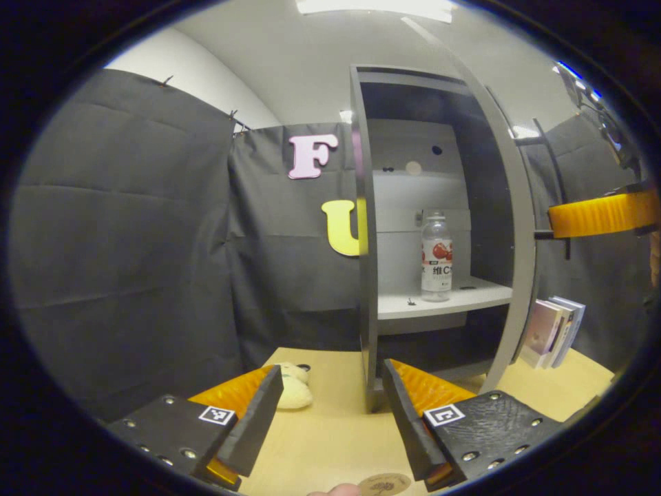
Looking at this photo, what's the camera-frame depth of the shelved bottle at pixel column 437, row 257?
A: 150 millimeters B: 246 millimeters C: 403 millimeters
C
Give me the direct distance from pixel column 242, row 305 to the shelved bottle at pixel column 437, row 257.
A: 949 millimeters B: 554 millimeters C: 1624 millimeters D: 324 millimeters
A
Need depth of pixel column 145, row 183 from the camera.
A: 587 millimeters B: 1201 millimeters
A
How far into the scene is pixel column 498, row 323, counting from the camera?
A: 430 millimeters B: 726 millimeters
A
